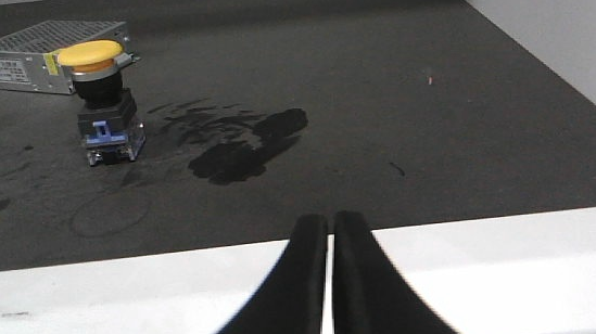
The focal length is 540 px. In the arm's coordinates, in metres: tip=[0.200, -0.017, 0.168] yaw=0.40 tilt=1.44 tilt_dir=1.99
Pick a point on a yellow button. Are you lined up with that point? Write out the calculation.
Yellow button: at (91, 52)
Going straight down, the gripper lands: below the image
Error right in the image ≈ -0.148 m
Error up in the image ≈ 0.229 m
Image right, in the arm's axes = (cos(yaw), sin(yaw)) = (cos(0.40), sin(0.40)) = (0.921, 0.389)
Image up, in the arm's axes = (-sin(yaw), cos(yaw)) = (-0.389, 0.921)
Move = error right × image right + error up × image up = -0.148 × (0.921, 0.389) + 0.229 × (-0.389, 0.921) = (-0.225, 0.153) m
Target = tip + move = (0.200, -0.017) + (-0.225, 0.153) = (-0.025, 0.136) m
Distance to move = √((-0.225)² + 0.153²) = 0.272 m
Lined up (within 0.02 m)? 0.272 ≥ 0.02, so no
